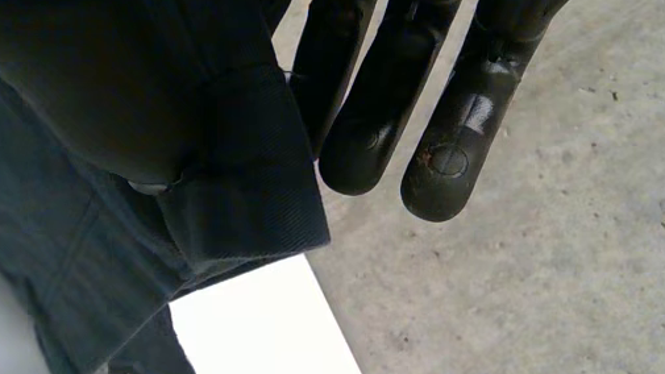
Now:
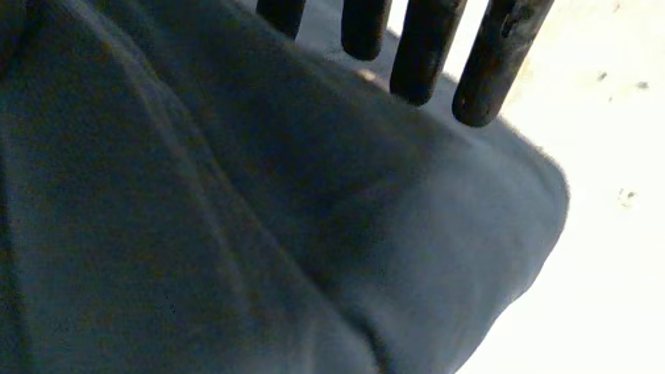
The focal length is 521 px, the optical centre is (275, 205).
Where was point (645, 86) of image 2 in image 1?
[438, 256]
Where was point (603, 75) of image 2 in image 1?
[413, 236]
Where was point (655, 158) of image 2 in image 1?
[429, 317]
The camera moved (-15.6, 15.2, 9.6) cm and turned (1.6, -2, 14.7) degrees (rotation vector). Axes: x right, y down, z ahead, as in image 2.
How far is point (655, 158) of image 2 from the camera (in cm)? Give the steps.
Same point in image 1: (429, 317)
Lens distortion: small
With the camera's turn undone = (429, 317) rotated by (-1.6, 2, -14.7) degrees = (475, 288)
Disparity in x = 475 - 655 = -180 px
Pixels from centre = 475 - 275 = 200 px
Depth = (focal length × move right - pixels from centre × move ahead) / disparity = (521 × (-15.6) - 200 × 9.6) / (-180) = (-8127.6 - 1920) / (-180) = -10047.6 / (-180) = 55.8 cm
